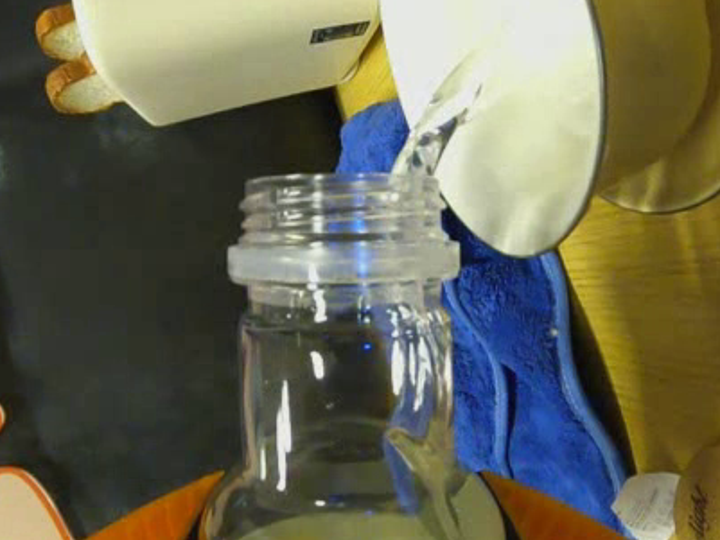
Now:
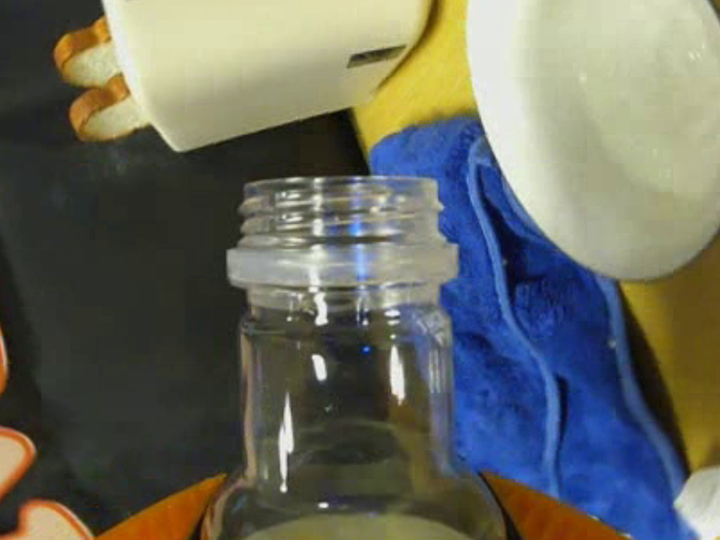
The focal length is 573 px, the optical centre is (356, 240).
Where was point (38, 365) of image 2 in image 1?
[12, 332]
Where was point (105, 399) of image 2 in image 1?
[75, 369]
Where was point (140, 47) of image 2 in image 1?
[102, 22]
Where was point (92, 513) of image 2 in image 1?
[56, 482]
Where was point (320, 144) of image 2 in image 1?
[303, 124]
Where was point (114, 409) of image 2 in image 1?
[83, 380]
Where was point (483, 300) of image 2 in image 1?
hidden
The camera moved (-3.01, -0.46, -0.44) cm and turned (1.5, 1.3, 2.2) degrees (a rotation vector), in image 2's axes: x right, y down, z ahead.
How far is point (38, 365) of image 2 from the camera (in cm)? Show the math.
Same point in image 1: (12, 332)
Lens distortion: too large to triangulate
Depth by eye: about 38.1 cm
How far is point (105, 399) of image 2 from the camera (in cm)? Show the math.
Same point in image 1: (75, 369)
Lens distortion: too large to triangulate
Depth by eye: about 39.2 cm
